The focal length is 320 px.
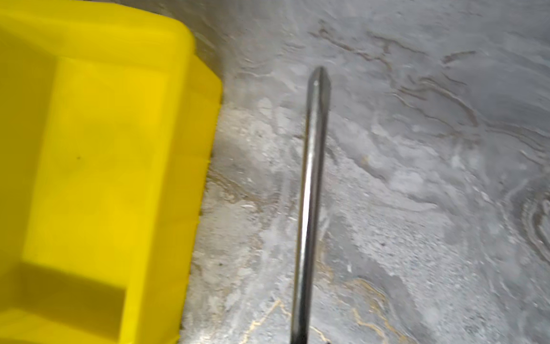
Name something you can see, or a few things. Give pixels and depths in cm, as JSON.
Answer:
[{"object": "shallow yellow plastic bin", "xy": [67, 14], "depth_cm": 22.8}, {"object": "slim black-handled metal screwdriver", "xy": [308, 207], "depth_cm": 8.5}]

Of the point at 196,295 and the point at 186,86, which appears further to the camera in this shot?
the point at 196,295

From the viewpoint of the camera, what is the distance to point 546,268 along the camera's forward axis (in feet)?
0.673

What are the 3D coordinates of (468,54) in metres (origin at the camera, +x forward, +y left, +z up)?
(0.232, -0.144, 0.081)

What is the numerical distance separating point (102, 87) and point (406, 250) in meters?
0.287

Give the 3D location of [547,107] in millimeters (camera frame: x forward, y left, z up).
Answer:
(215, -195, 43)

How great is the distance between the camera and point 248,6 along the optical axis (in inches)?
11.02

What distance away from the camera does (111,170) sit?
0.295m

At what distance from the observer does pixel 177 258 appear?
24.1 cm

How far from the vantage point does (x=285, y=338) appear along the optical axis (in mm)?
246

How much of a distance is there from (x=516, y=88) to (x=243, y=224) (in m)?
0.226

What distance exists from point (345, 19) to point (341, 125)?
0.079 m

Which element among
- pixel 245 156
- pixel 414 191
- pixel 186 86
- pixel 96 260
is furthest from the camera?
pixel 96 260

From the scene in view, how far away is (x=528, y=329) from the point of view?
20.5 cm

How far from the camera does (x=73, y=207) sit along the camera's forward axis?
30.0 centimetres

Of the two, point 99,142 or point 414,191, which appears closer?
point 414,191

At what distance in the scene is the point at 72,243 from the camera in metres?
0.297

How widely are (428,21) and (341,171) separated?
0.125 metres
